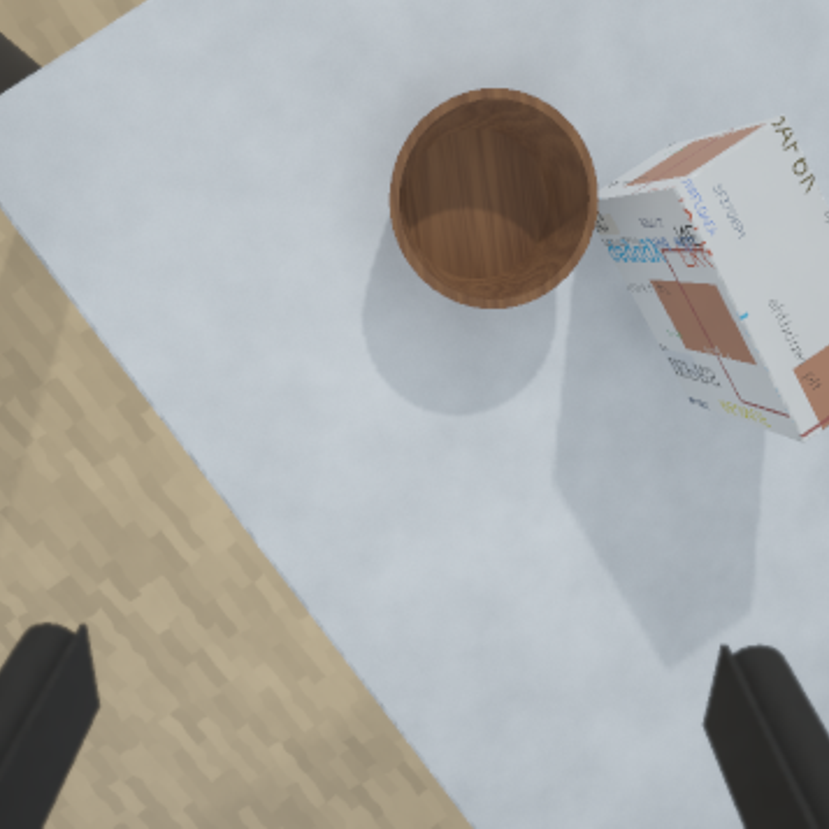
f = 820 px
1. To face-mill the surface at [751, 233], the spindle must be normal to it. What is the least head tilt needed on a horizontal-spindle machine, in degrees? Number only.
90
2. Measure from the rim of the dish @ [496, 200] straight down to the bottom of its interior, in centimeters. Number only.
3
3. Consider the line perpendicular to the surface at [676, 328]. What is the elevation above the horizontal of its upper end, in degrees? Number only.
0
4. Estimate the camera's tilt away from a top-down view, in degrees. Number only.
16
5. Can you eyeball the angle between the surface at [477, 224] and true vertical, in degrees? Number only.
90
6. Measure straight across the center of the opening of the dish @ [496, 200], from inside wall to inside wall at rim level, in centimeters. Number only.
8
